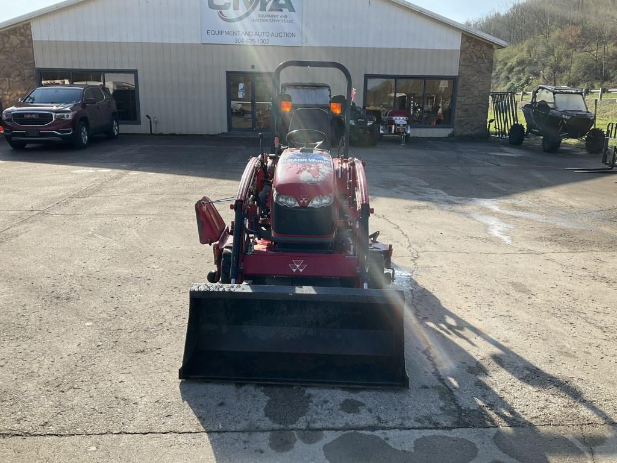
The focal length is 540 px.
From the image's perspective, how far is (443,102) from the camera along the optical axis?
69.2 ft

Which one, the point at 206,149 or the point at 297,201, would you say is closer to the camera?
the point at 297,201

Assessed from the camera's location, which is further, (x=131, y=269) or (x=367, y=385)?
(x=131, y=269)

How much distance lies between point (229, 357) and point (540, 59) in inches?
2911

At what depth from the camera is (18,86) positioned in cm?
1984

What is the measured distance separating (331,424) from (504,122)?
20583 millimetres

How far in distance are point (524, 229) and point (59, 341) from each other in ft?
21.6

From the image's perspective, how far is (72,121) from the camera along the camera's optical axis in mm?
14750

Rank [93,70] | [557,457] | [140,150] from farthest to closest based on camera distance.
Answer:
[93,70] > [140,150] > [557,457]

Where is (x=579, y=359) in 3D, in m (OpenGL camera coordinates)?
(2.17, -1.02, -4.32)

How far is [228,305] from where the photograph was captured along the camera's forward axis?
12.9 ft

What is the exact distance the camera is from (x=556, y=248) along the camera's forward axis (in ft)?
23.8

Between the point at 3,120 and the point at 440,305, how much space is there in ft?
45.6

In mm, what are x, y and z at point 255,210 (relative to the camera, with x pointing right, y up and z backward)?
(-503, 202, -5094)

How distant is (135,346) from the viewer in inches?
170

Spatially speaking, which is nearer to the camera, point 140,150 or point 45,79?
point 140,150

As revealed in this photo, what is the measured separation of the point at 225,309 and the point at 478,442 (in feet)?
6.22

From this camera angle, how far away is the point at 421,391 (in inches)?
150

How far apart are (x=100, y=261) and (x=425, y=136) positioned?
17.1 meters

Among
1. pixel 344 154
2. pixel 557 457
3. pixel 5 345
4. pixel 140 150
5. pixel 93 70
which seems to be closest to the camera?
pixel 557 457

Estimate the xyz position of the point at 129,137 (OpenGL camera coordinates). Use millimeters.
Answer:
(-6402, 3358, -19359)

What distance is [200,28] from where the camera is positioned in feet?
64.2

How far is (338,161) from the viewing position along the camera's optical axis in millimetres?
5715
